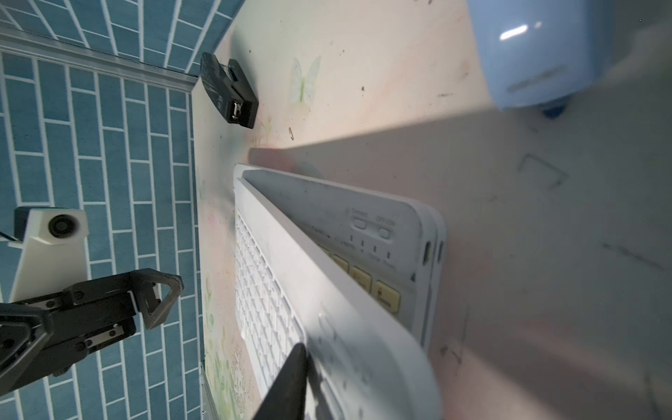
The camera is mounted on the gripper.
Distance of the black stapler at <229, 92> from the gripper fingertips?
About 0.253 m straight-line.

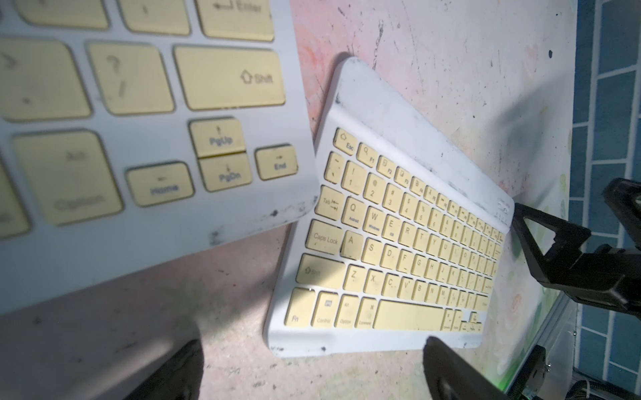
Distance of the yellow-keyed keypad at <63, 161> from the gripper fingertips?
About 0.096 m straight-line.

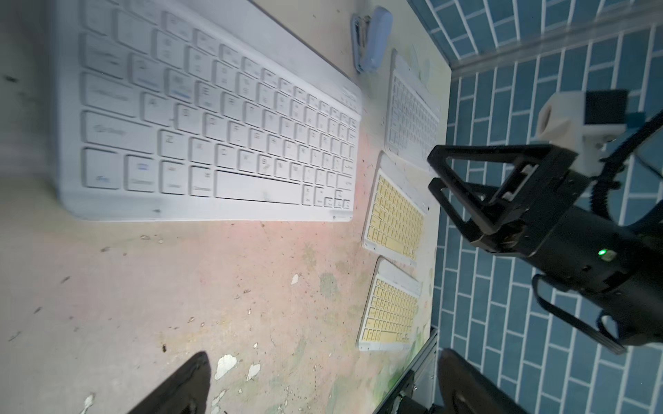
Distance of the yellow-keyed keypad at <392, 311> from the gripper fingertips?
About 0.403 m straight-line.

